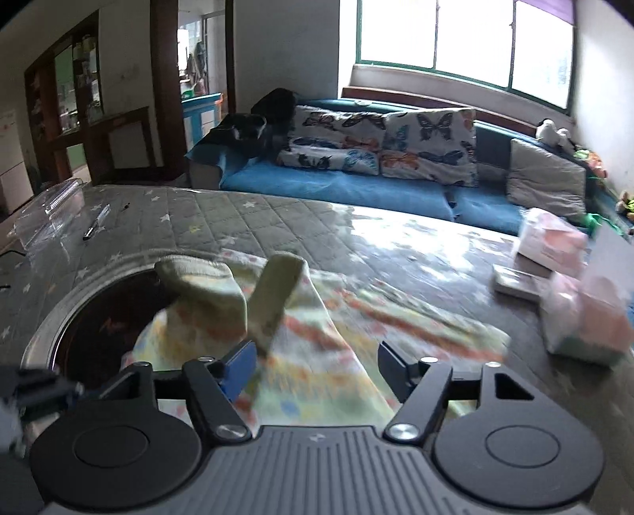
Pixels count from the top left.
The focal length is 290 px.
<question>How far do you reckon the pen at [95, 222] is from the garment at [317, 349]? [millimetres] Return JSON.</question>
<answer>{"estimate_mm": 499}</answer>
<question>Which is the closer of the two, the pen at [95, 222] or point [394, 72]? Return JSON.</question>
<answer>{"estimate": "pen at [95, 222]"}</answer>
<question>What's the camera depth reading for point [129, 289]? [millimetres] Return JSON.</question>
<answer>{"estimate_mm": 315}</answer>
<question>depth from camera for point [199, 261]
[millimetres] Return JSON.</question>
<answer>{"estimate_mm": 314}</answer>
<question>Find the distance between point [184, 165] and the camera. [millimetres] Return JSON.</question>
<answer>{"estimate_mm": 1349}</answer>
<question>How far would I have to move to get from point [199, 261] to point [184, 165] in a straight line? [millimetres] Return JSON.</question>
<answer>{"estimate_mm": 1295}</answer>
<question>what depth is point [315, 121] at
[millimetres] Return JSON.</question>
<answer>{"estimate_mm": 1643}</answer>
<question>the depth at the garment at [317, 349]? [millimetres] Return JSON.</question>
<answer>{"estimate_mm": 243}</answer>
